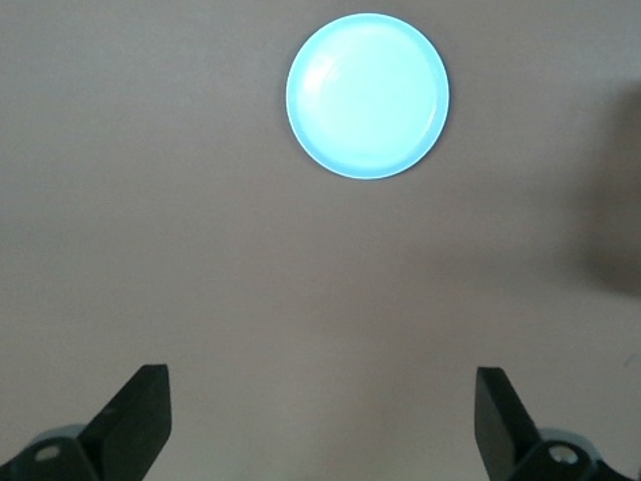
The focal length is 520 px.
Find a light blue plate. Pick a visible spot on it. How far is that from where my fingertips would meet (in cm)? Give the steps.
Where the fingertips would meet: pixel (322, 396), depth ≈ 16.4 cm
Light blue plate: pixel (367, 99), depth ≈ 59.9 cm
Ahead = object depth - fingertip depth = 59.9 - 16.4 = 43.5 cm
Right of the fingertips ≈ 2.5 cm
Down from the fingertips ≈ -17.8 cm
Total distance = sqrt(ahead^2 + right^2 + down^2) = sqrt(43.5^2 + 2.5^2 + (-17.8)^2) = 47.1 cm
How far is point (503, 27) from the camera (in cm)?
58.5
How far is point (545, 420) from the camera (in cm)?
66.3
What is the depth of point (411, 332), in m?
0.653
